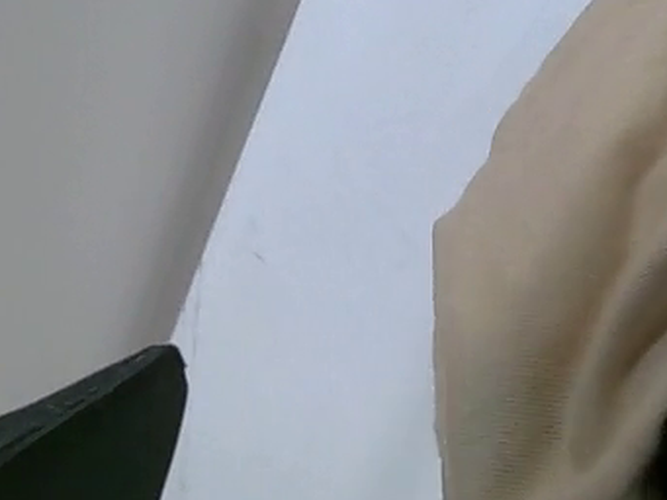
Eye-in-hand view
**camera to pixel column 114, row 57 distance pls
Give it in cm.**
47.1

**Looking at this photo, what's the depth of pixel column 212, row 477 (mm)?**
494

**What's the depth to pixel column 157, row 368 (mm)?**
145

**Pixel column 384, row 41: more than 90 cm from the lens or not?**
no

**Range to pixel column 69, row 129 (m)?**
0.483

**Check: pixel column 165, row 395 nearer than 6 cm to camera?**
no

